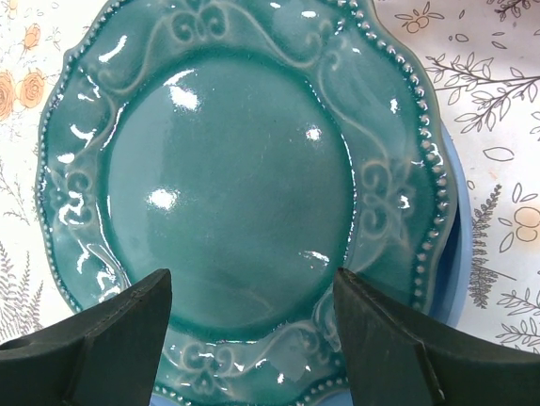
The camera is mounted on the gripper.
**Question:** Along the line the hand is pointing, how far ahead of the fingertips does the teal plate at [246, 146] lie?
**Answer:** 0.06 m

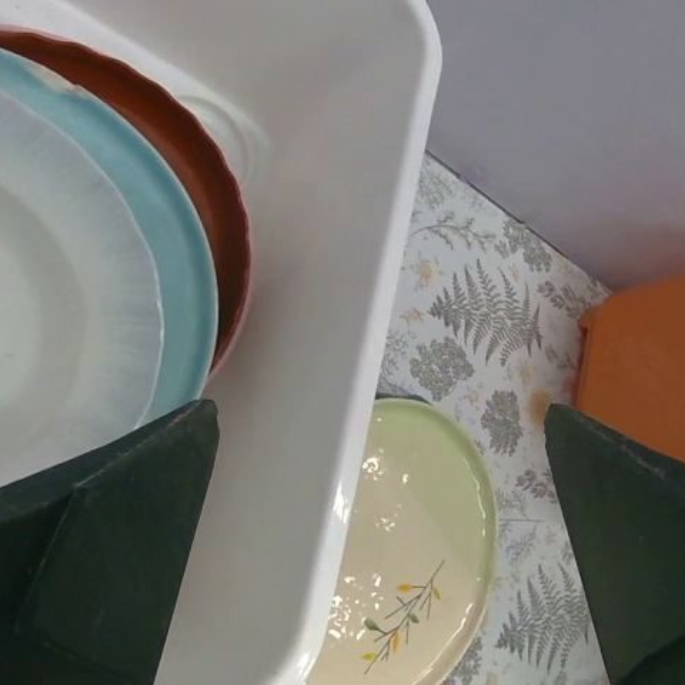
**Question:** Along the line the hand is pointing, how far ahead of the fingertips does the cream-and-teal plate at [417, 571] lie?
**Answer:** 0.05 m

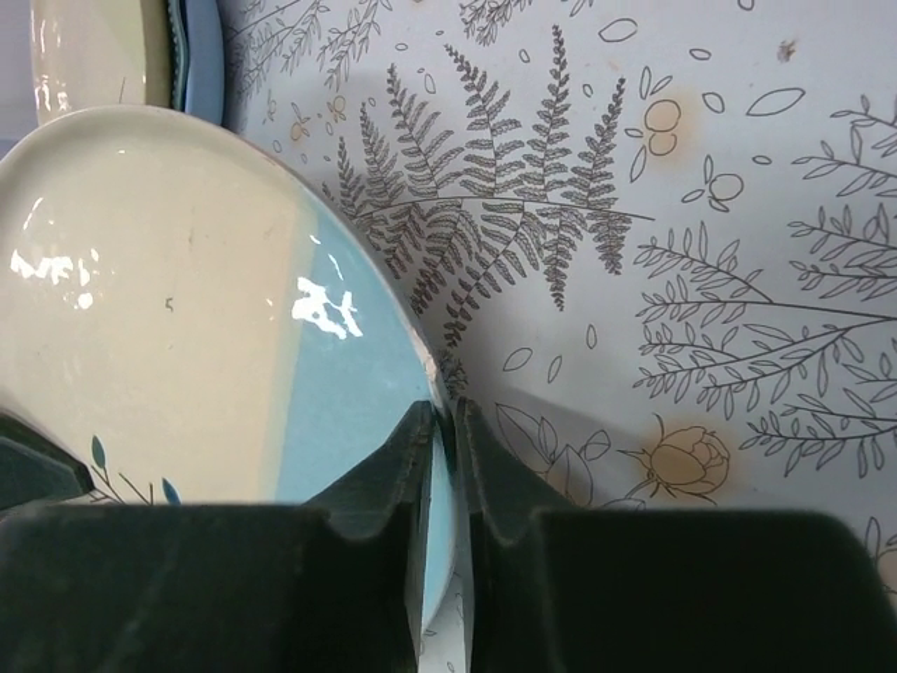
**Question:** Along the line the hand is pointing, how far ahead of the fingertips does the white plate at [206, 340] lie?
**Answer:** 0.03 m

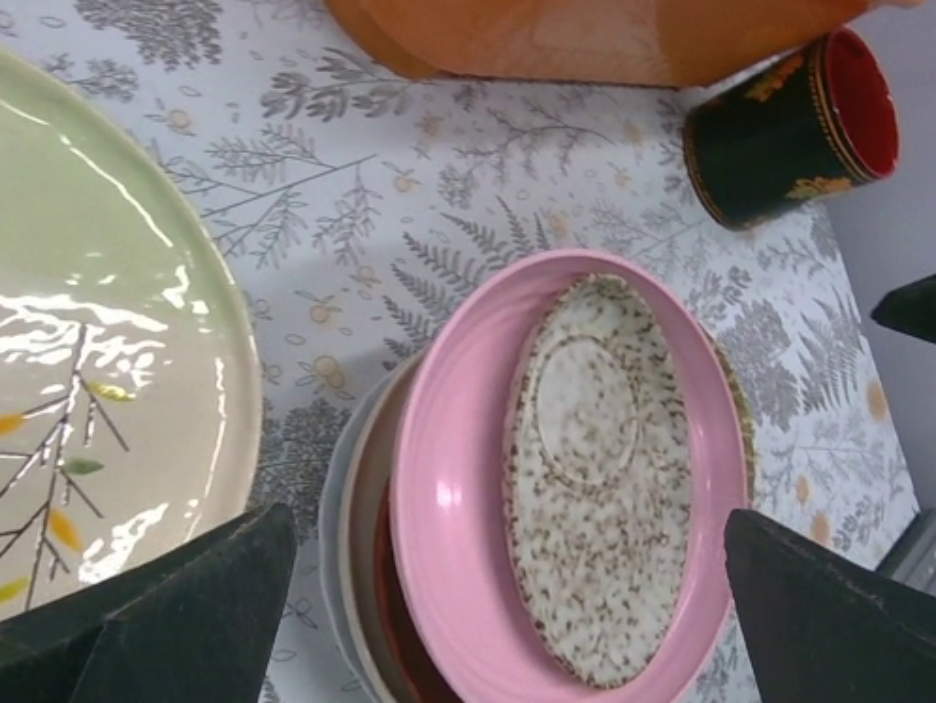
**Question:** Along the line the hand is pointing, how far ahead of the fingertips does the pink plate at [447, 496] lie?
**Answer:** 0.07 m

